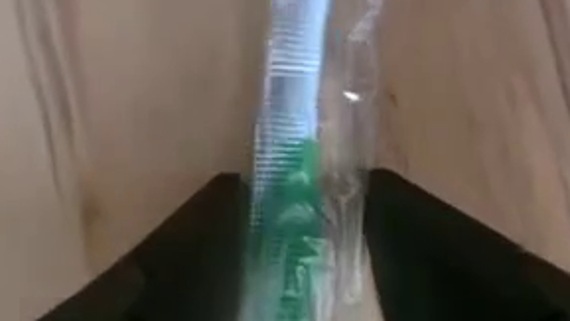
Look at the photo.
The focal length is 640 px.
Need depth of the spot at x=127, y=0 from the camera. Roughly is fine.

approx. 0.09 m

If I'm looking through this camera, how far away is the spot at x=182, y=58? Roughly is fine.

approx. 0.10 m

What is the distance between the camera and the wrapped green toothbrush at x=312, y=67? Roughly is fine.

approx. 0.09 m

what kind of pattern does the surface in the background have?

wavy wood grain

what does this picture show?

a blurry close-up of a slim green and pale item in clear plastic wrap between two black gripper fingers, with light wood behind it.

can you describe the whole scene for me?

a long, thin item in shiny clear plastic runs up the middle of the view, green toward the bottom and whitish-blue toward the top. two dark gripper fingers reach in from the lower corners on either side of it. behind it is a light brown wooden surface, and the whole shot is pretty blurry.

Give me the range from the camera to the spot at x=24, y=158. Roughly is fine.

approx. 0.10 m

